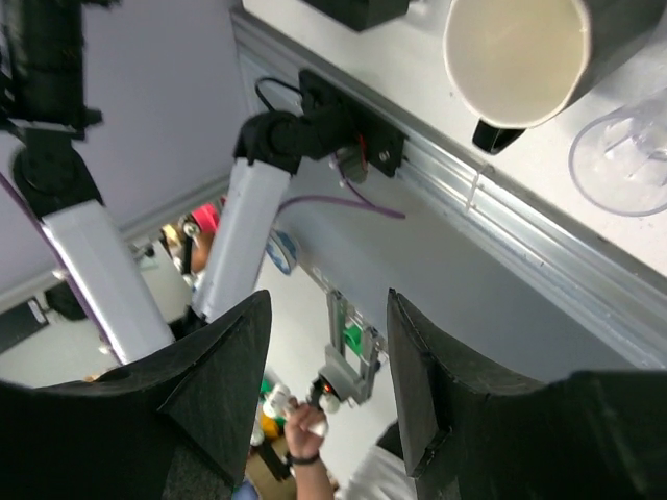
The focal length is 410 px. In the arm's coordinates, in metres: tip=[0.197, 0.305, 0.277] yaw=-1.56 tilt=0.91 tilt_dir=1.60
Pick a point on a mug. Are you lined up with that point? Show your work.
Mug: pixel (522, 57)
Spot straight below the gripper: right of the image
Gap right in the image ≈ -0.059 m
Gap up in the image ≈ 0.009 m
Image right, in the arm's axes = (cos(yaw), sin(yaw)) = (cos(-1.56), sin(-1.56)) = (0.011, -1.000)
Image up, in the arm's axes = (-sin(yaw), cos(yaw)) = (1.000, 0.011)
Move = gap right × image right + gap up × image up = -0.059 × (0.011, -1.000) + 0.009 × (1.000, 0.011) = (0.008, 0.059) m
Target = tip + move = (0.197, 0.305) + (0.008, 0.059) = (0.205, 0.364) m
Length of the move = √(0.008² + 0.059²) = 0.060 m
Lined up (within 0.02 m)? 0.060 ≥ 0.02, so no
